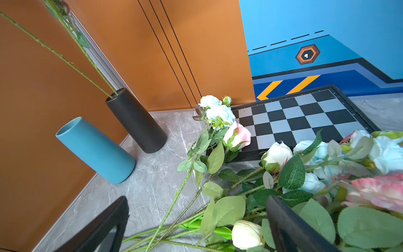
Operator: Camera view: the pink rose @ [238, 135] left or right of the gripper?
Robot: Confirmed: right.
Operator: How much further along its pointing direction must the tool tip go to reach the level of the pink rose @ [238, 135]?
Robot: Looks like 195 millimetres.
